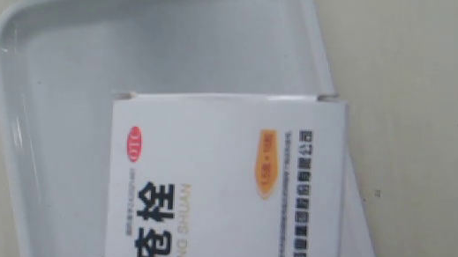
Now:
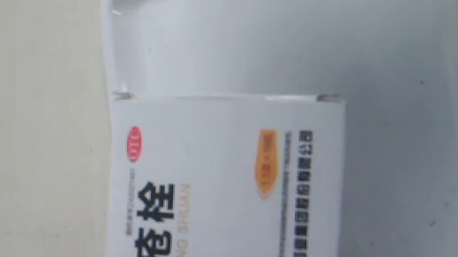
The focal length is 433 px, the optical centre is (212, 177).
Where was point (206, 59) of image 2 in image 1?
[93, 90]
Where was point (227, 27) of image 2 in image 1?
[111, 61]
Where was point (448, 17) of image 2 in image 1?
[295, 47]
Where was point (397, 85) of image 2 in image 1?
hidden
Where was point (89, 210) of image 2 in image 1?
out of view
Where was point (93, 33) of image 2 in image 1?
out of view
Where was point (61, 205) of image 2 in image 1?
out of view
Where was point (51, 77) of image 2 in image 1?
out of view
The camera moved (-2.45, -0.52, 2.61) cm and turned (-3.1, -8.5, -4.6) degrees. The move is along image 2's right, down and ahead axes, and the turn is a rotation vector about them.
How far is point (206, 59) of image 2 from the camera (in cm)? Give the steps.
In image 1: (93, 90)
Lens distortion: small
With the camera's turn undone = (93, 90) rotated by (3.1, 8.5, 4.6) degrees = (167, 61)
Parallax in x = 167 - 206 = -39 px
Pixels from centre = 167 - 212 = -45 px
Depth = (focal length * move right - pixels from centre * move ahead) / parallax = (433 * (-2.45) - (-45) * 2.61) / (-39) = (-1060.85 - (-117.45)) / (-39) = -943.4 / (-39) = 24.2 cm
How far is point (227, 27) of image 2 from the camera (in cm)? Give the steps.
In image 1: (111, 61)
Lens distortion: small
With the camera's turn undone = (111, 61) rotated by (3.1, 8.5, 4.6) degrees = (186, 33)
Parallax in x = 186 - 227 = -41 px
Pixels from centre = 186 - 212 = -26 px
Depth = (focal length * move right - pixels from centre * move ahead) / parallax = (433 * (-2.45) - (-26) * 2.61) / (-41) = (-1060.85 - (-67.86)) / (-41) = -992.99 / (-41) = 24.2 cm
